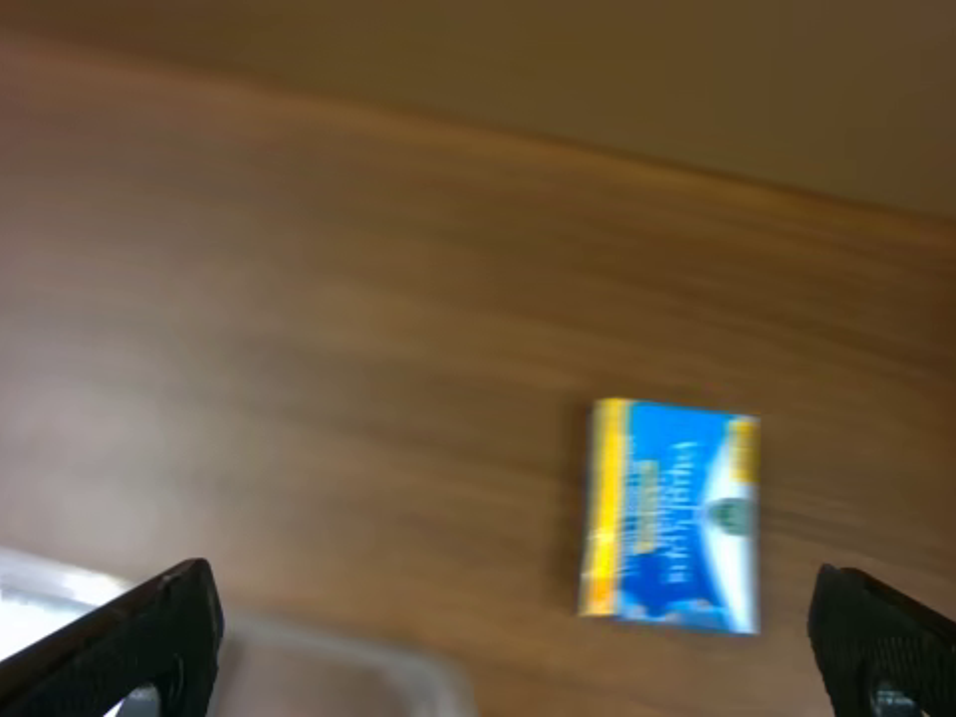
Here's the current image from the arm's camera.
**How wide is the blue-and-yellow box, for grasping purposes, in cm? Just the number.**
8.9

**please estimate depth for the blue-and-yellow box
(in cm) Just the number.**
33.3

